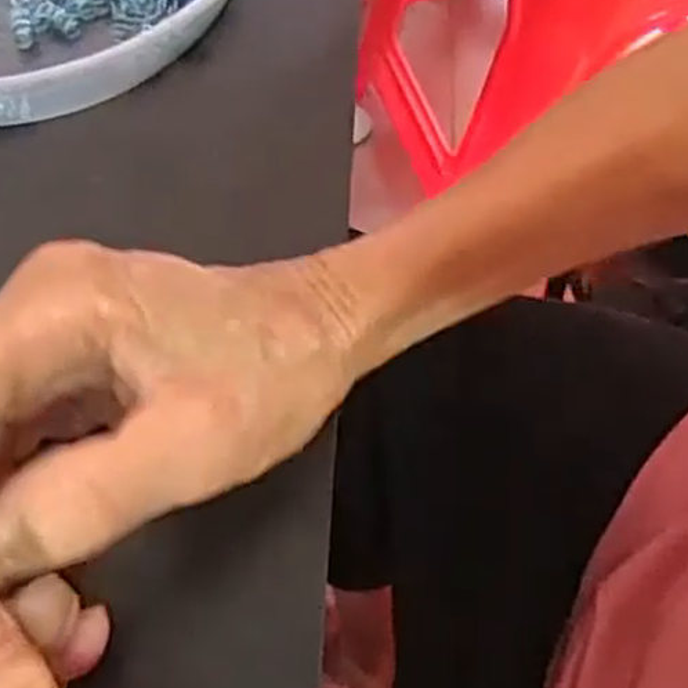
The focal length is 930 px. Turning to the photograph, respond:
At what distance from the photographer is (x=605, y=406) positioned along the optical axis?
64.8 cm

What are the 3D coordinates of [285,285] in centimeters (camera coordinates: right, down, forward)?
(-1.5, -1.5, 24.3)

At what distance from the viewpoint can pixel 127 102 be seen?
0.331 meters

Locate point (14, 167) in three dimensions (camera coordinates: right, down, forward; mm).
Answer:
(-117, -62, 314)

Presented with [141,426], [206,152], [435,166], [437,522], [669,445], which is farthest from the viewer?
[435,166]

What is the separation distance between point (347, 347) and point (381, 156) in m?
1.077

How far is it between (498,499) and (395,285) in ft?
1.331

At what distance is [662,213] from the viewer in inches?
12.42

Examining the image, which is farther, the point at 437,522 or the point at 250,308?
the point at 437,522

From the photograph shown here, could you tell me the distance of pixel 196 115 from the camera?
1.112 ft

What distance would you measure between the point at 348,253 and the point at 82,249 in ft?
0.247

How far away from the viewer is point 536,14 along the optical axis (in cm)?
89.1

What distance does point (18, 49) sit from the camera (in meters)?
0.334

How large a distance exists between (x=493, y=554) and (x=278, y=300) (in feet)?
1.404

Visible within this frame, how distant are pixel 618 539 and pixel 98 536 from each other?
27.4 centimetres

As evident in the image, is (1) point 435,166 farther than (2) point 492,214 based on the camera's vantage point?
Yes

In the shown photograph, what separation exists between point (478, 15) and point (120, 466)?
4.712 feet

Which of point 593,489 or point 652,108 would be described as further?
point 593,489

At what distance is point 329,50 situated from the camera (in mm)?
363

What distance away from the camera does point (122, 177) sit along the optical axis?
0.324m

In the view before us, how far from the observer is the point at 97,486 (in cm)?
19.3

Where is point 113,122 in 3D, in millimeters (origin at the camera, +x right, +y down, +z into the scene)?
(-84, -81, 329)

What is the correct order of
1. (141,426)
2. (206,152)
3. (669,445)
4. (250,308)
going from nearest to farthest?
(141,426) → (250,308) → (206,152) → (669,445)
